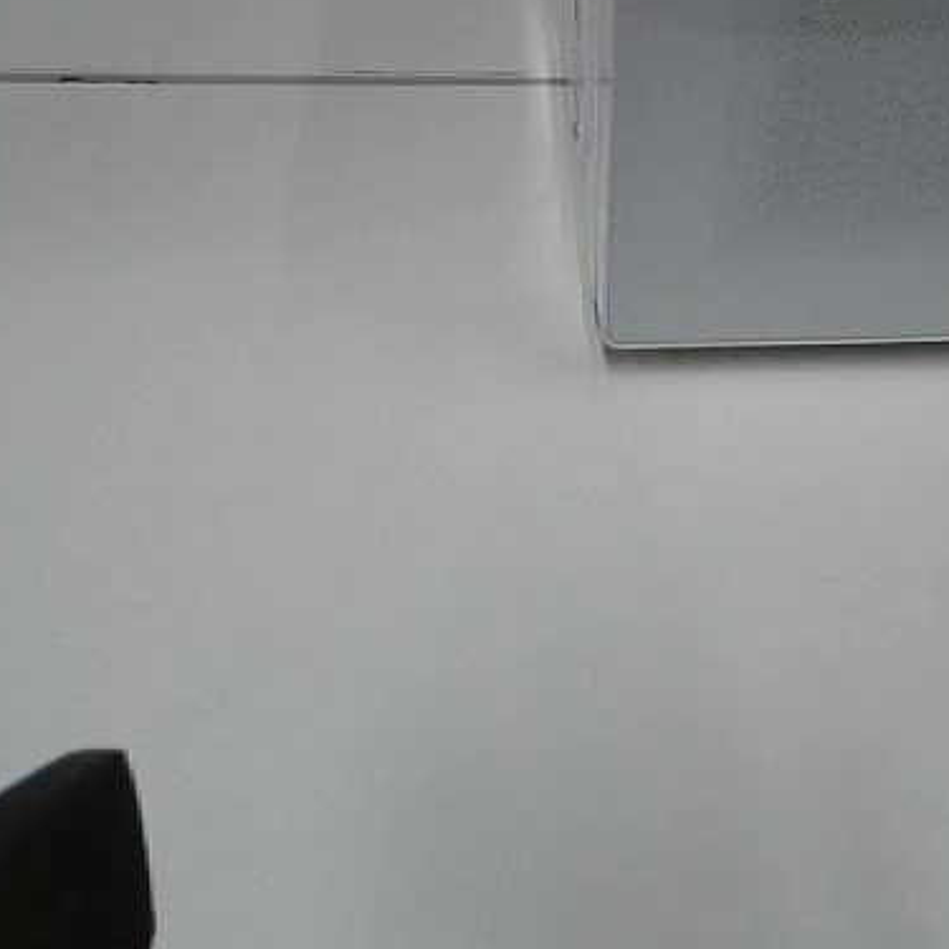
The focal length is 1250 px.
Tell me whether the hand should shift up or down, as the wrist camera sees it, to point at the microwave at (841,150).
=> up
If we only count the gripper's forward direction, how far is the microwave from the fingertips? I need it in centimetres. Roughly is fine.
=> 37 centimeters
Where does the microwave sit laterally compared with the fingertips? I need it in centimetres. Roughly is fine.
=> right: 7 centimeters
